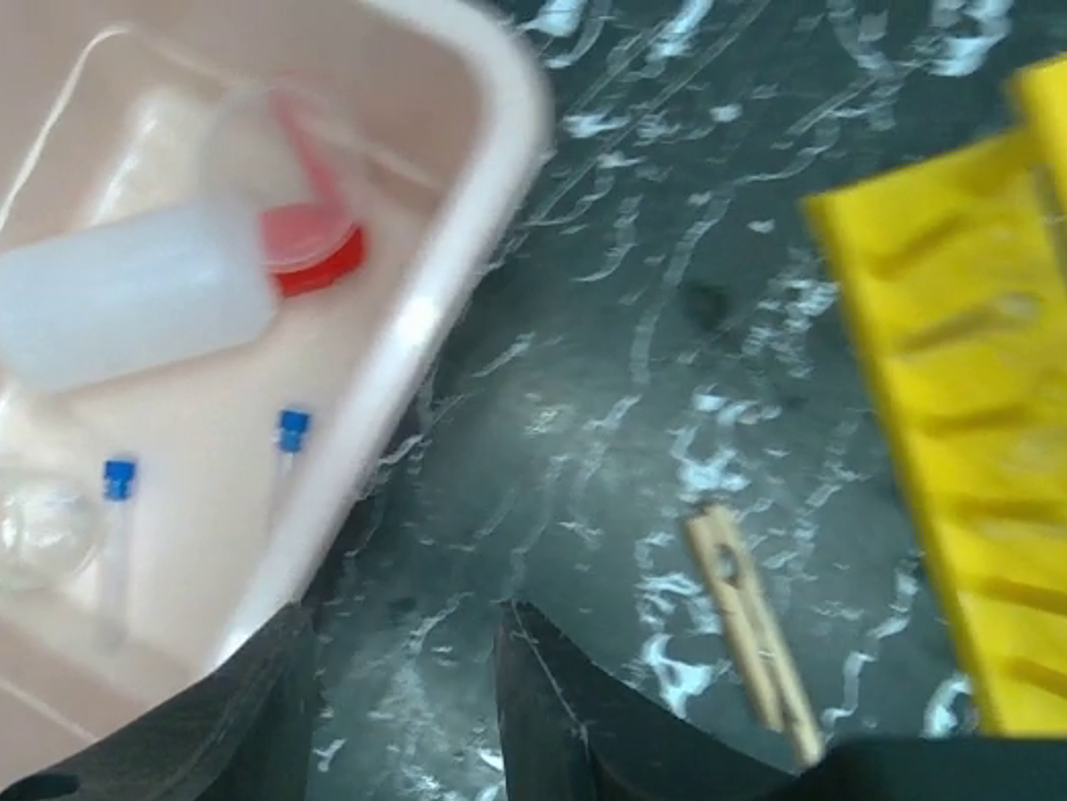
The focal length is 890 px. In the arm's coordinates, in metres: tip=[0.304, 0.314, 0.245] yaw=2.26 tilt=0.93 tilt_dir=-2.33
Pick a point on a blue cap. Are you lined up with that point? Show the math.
Blue cap: pixel (123, 470)
Going straight down, the gripper lands at: (476, 566)
Offset right in the image ≈ -0.151 m
Offset up in the image ≈ 0.042 m
Image right, in the arm's axes = (cos(yaw), sin(yaw)) = (cos(2.26), sin(2.26)) = (-0.636, 0.772)
Image up, in the arm's axes = (-sin(yaw), cos(yaw)) = (-0.772, -0.636)
Move = offset right × image right + offset up × image up = -0.151 × (-0.636, 0.772) + 0.042 × (-0.772, -0.636) = (0.064, -0.143) m
New position = tip + move = (0.304, 0.314) + (0.064, -0.143) = (0.368, 0.171) m
Distance to move = √(0.064² + (-0.143)²) = 0.157 m
Lined up (within 0.02 m)? 0.157 ≥ 0.02, so no
